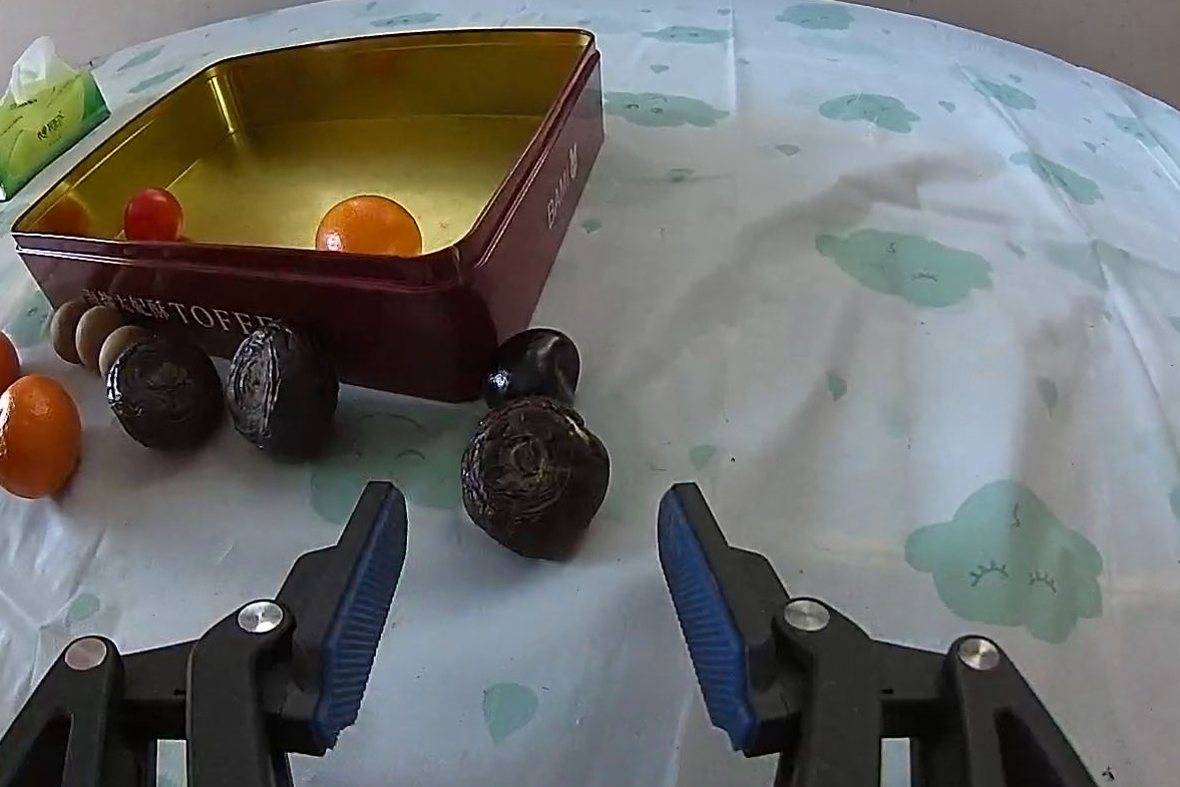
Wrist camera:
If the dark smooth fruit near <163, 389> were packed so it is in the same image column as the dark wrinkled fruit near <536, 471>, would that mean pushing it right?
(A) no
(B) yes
B

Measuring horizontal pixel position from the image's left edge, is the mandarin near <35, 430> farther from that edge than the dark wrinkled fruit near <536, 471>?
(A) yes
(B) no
B

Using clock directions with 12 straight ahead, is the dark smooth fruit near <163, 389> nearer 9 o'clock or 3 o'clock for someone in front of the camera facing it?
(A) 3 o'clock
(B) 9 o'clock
A

